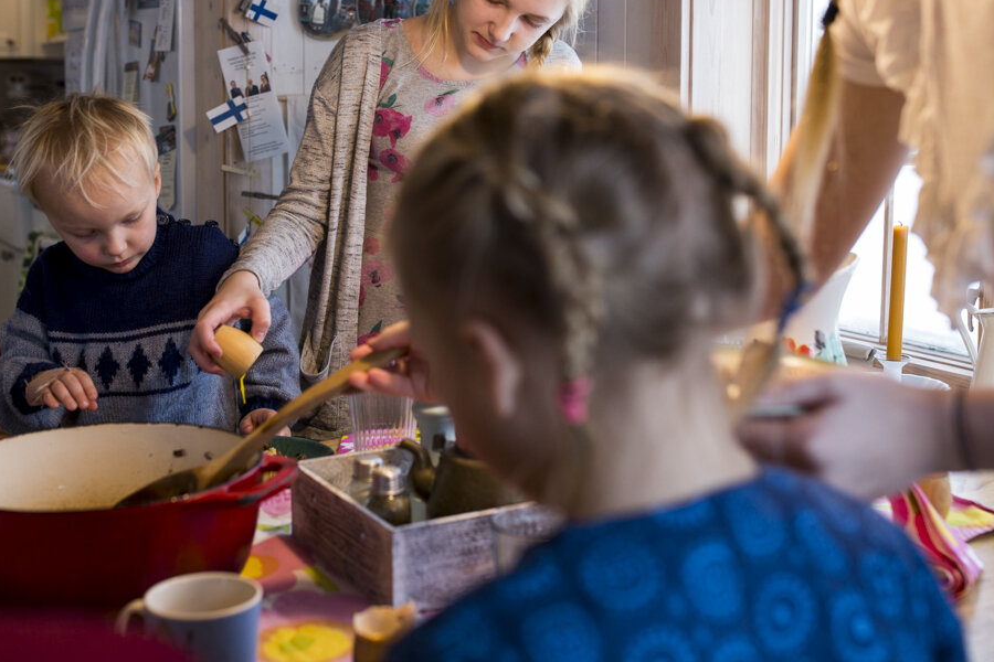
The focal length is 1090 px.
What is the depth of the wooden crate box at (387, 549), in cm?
96.2
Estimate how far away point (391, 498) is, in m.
1.02
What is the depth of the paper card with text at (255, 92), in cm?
275.4
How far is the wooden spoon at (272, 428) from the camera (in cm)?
100.8
